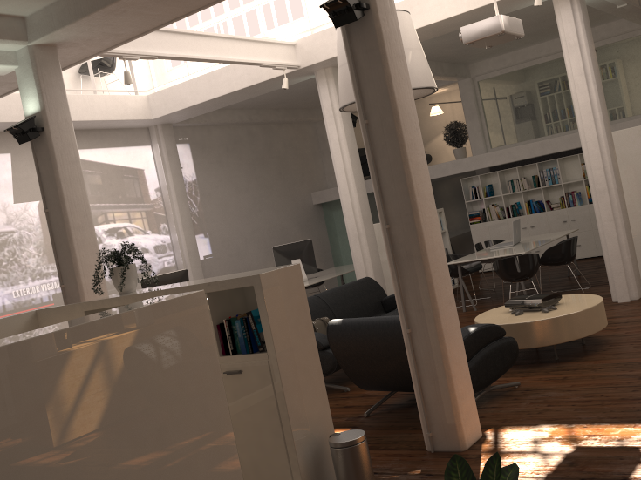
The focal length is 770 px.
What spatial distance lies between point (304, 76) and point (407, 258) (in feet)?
29.1

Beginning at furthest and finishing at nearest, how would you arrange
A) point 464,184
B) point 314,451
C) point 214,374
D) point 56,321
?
point 464,184
point 56,321
point 314,451
point 214,374

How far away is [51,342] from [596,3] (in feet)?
38.8

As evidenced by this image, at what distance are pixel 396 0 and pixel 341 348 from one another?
26.0 feet

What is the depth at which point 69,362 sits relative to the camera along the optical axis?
15.7 ft

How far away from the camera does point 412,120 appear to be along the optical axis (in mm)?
6857

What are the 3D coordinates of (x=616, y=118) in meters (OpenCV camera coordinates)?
(6.97, -2.86, 17.85)

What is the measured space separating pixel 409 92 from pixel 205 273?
12.1 metres

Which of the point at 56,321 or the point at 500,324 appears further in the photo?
the point at 500,324

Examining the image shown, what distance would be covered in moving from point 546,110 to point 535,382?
1184cm

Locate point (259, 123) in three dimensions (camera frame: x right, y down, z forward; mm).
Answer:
(-1603, -3082, 20410)

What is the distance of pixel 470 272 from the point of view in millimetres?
14725

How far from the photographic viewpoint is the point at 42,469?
454 centimetres

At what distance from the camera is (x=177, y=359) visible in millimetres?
5451

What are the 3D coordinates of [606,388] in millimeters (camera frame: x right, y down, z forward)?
(2867, 1495, 7657)

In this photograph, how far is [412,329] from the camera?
688 centimetres

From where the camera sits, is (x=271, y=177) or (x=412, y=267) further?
(x=271, y=177)

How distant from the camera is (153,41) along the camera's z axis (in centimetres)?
1131

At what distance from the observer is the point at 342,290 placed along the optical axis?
12.2 m

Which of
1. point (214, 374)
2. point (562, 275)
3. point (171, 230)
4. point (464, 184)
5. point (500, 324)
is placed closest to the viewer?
point (214, 374)

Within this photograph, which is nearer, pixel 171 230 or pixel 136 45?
pixel 136 45

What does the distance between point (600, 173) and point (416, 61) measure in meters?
3.82

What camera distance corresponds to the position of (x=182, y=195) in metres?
17.6
